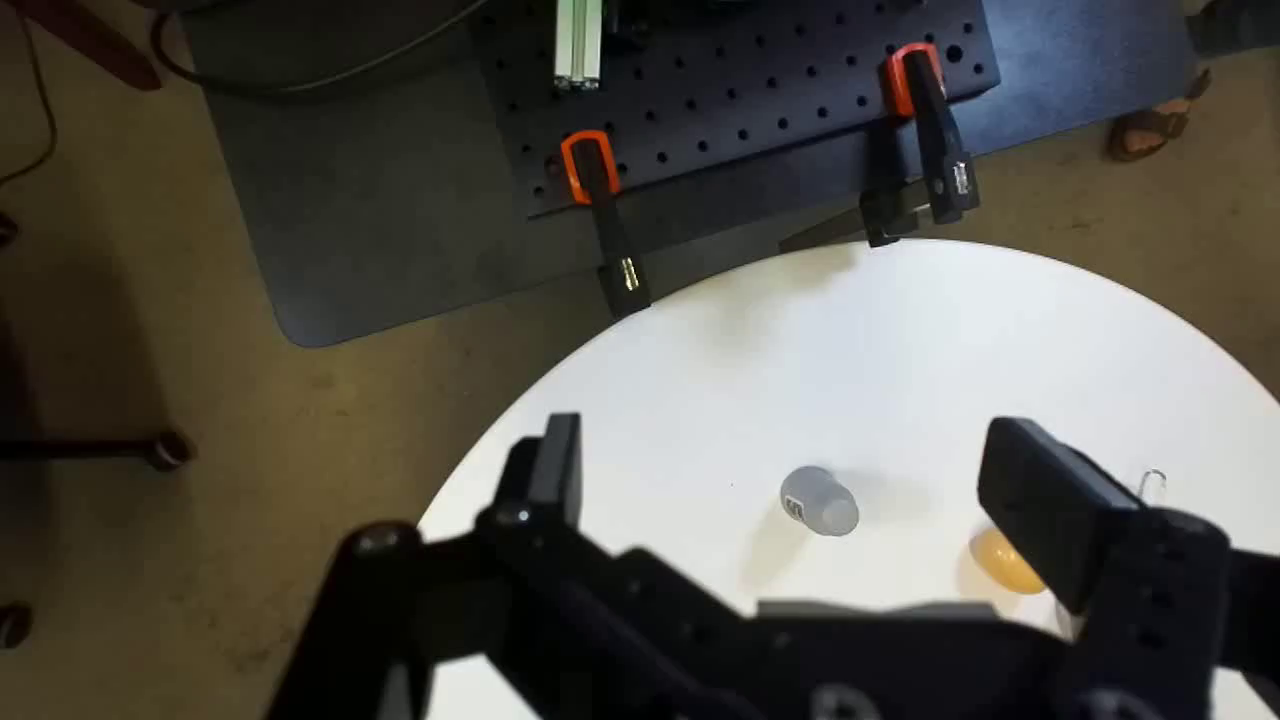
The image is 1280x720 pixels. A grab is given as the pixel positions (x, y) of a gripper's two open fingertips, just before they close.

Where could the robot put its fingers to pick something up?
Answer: [[814, 468], [835, 545]]

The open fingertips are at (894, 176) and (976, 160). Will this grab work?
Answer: Yes

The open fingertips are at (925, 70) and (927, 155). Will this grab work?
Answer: No

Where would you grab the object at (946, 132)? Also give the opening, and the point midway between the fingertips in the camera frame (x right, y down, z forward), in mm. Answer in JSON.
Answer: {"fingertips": [[883, 137], [967, 124]], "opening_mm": 54, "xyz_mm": [180, -149, 470]}

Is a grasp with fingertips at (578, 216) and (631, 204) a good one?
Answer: Yes

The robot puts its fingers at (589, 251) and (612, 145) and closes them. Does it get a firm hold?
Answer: No

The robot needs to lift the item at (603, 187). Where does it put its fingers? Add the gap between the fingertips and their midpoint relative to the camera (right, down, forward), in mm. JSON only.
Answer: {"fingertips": [[554, 198], [637, 175]], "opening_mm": 56, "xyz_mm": [-31, -113, 473]}

